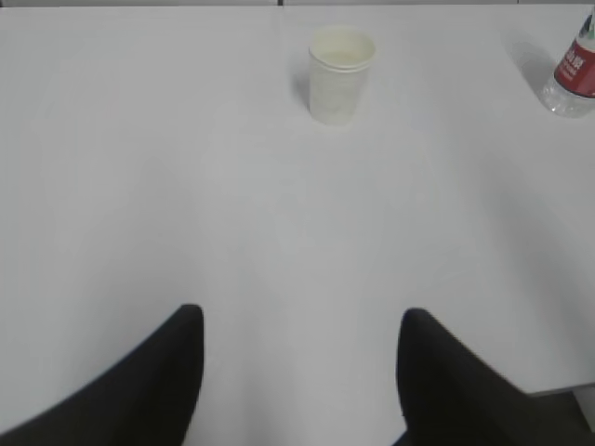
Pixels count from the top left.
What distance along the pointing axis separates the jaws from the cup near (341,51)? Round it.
0.43 metres
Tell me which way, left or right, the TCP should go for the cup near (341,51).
Right
